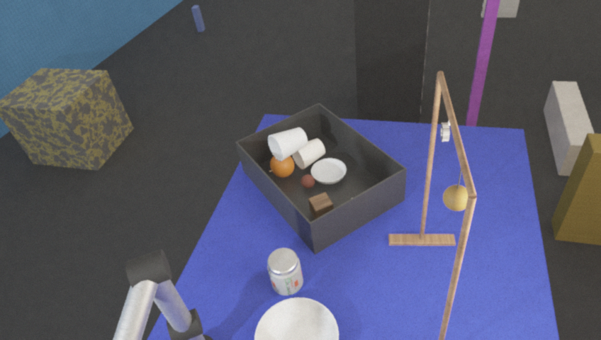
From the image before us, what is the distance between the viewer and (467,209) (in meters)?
0.570

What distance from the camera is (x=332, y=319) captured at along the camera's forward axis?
93.4 centimetres

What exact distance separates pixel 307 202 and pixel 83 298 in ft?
4.865

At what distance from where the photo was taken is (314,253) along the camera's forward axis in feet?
3.621

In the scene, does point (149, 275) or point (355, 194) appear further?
point (355, 194)

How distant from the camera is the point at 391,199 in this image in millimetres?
1163

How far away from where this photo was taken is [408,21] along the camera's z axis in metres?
2.260

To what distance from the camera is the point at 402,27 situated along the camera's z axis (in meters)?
2.292

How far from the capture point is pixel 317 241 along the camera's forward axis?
1076mm

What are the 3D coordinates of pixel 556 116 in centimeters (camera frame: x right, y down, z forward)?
(144.7, -30.2, 246.9)

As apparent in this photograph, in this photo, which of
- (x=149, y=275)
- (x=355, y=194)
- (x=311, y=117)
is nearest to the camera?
(x=149, y=275)

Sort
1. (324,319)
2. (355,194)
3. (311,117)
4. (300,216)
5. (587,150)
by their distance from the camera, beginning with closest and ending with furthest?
(324,319) → (300,216) → (355,194) → (311,117) → (587,150)

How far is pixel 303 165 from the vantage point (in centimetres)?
134.5

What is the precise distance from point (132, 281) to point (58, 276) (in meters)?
1.871

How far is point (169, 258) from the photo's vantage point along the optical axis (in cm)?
223.6

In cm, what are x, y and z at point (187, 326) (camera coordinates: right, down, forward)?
(-21.3, 29.6, 82.5)

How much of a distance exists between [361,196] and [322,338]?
344 mm

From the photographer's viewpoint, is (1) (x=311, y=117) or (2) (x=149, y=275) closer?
(2) (x=149, y=275)

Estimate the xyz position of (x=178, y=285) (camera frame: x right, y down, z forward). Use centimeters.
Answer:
(-30.1, 28.7, 108.3)

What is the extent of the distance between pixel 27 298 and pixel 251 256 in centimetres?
164.6

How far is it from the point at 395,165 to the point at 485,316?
419 millimetres

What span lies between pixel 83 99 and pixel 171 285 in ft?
7.498

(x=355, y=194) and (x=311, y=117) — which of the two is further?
(x=311, y=117)
